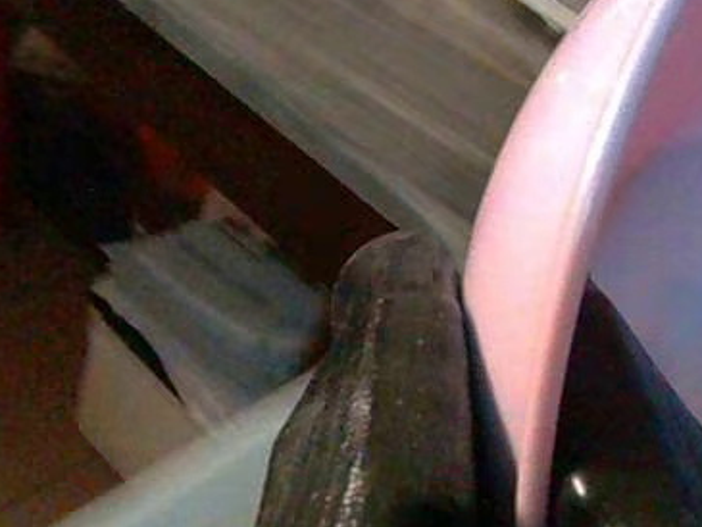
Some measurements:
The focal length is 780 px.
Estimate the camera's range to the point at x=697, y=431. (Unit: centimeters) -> about 6.3 centimeters
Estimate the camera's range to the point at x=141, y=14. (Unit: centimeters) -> about 40.5 centimeters
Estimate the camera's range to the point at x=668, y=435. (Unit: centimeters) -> about 6.1 centimeters
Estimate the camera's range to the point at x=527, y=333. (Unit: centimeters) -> about 6.4 centimeters
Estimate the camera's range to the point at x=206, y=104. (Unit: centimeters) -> about 40.4 centimeters
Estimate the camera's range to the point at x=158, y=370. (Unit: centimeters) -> about 88.5 centimeters
